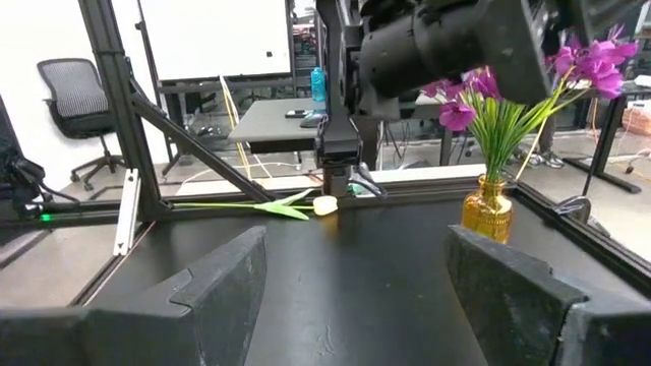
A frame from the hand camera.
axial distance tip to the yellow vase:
29.5 centimetres.
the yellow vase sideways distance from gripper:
Right 19.1 centimetres.
